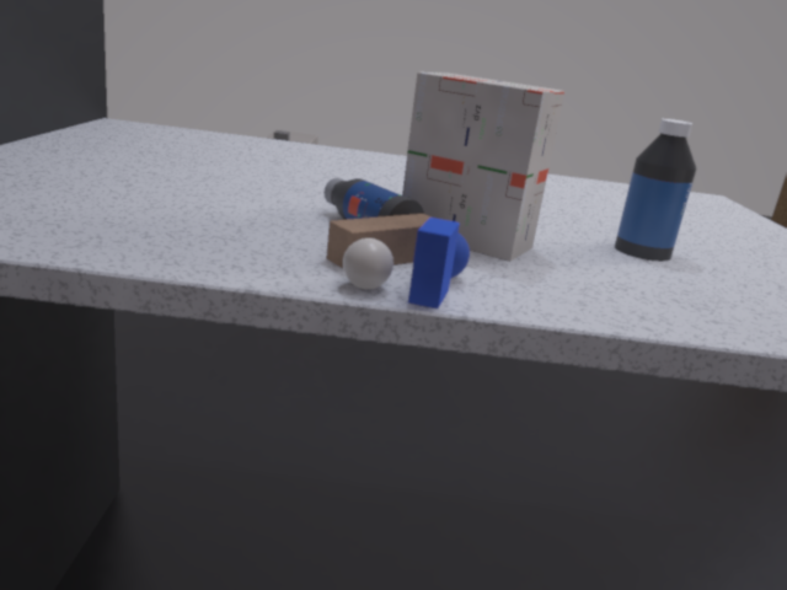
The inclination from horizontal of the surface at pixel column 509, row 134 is 90 degrees.
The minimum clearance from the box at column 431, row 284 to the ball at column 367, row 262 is 1.9 centimetres.
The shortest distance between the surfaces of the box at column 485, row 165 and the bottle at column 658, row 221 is 10.4 centimetres.
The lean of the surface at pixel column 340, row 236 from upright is 0 degrees.
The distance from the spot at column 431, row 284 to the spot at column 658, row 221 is 31.9 centimetres.
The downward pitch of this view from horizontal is 21 degrees.
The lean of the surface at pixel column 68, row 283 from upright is 0 degrees.
